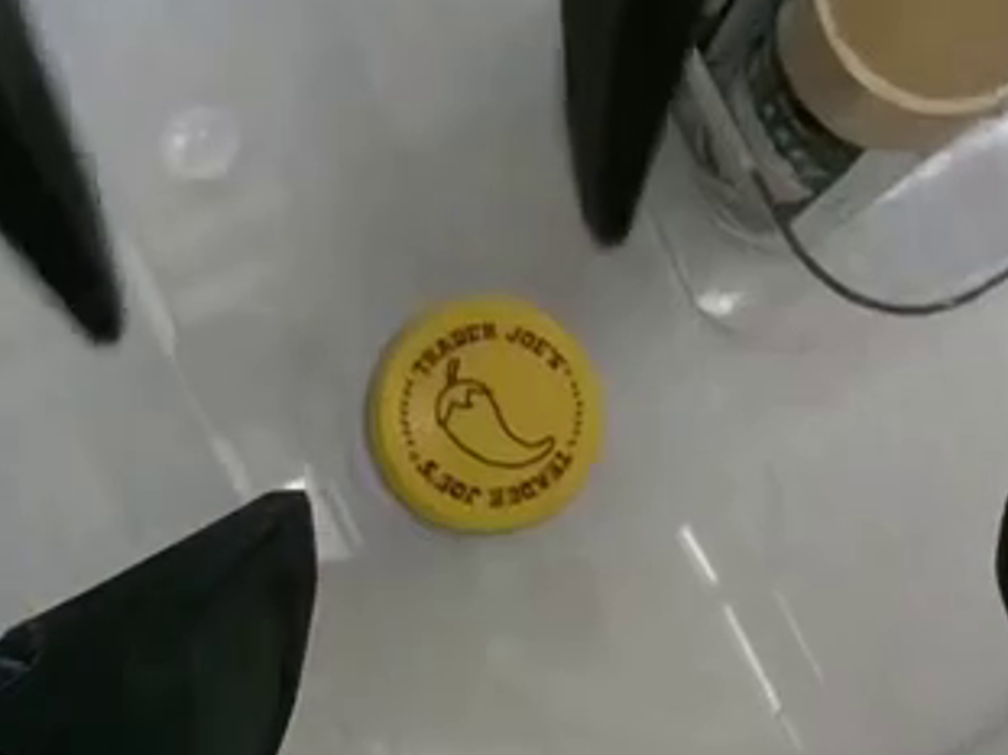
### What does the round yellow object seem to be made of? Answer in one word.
Plastic

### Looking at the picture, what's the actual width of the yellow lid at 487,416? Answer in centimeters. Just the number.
4.8

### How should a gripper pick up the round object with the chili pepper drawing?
Grip it gently by its sides

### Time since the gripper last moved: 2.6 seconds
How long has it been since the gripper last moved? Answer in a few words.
2.6 seconds

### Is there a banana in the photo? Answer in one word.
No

